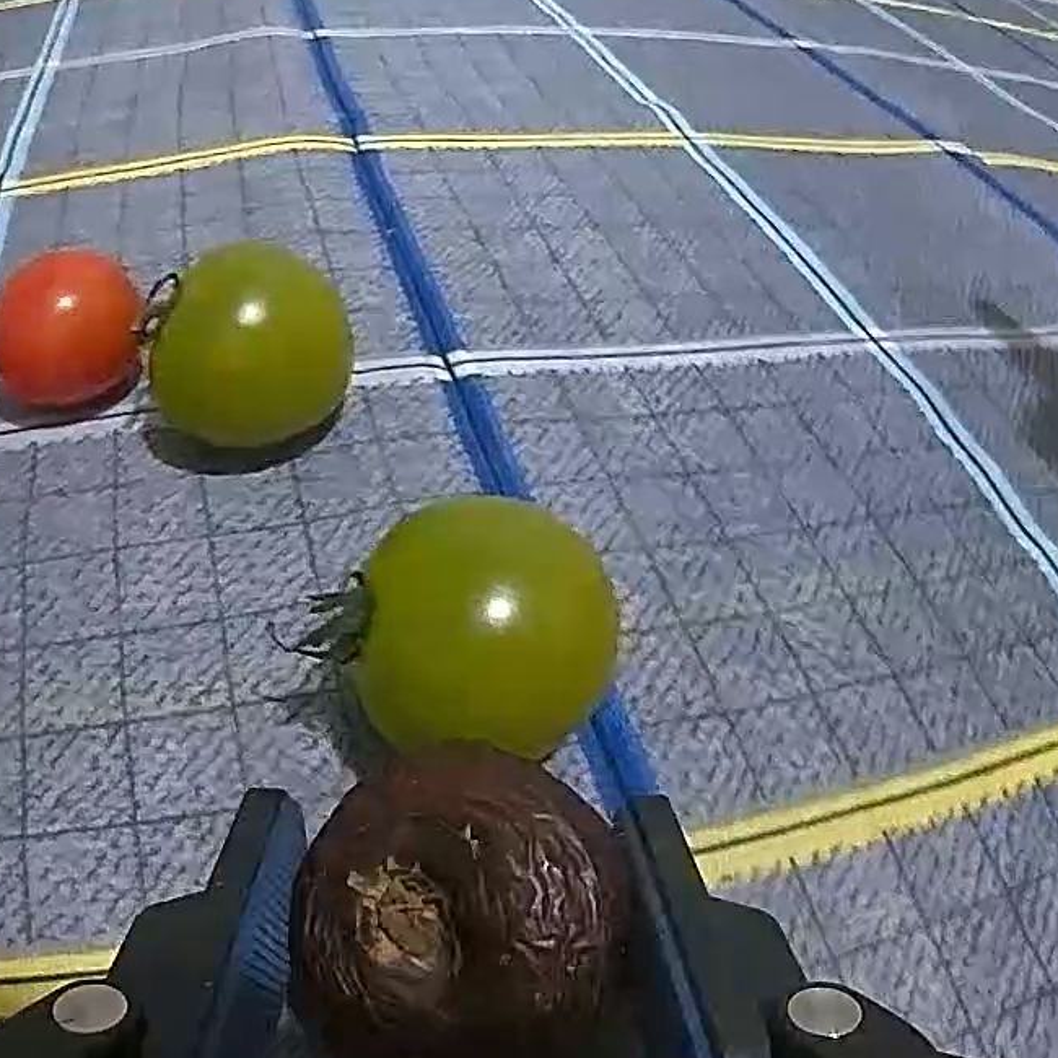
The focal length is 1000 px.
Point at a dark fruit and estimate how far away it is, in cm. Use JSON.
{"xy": [461, 899], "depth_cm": 9.9}
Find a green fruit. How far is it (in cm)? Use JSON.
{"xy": [253, 349], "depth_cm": 16.1}
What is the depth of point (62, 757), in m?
0.135
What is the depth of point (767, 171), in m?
0.279
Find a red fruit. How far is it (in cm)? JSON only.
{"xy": [62, 326], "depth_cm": 17.1}
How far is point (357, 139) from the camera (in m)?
0.274
